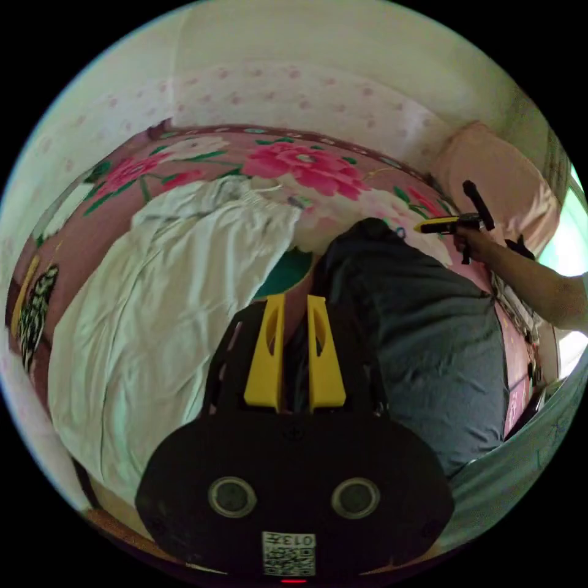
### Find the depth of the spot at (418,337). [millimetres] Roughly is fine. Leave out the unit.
260

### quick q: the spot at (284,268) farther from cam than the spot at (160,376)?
yes

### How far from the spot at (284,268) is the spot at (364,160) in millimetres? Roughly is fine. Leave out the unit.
988

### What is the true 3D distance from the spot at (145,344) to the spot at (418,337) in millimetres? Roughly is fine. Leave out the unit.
433

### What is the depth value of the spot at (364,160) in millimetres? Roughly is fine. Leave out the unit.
771

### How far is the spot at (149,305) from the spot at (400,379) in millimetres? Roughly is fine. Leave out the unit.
398

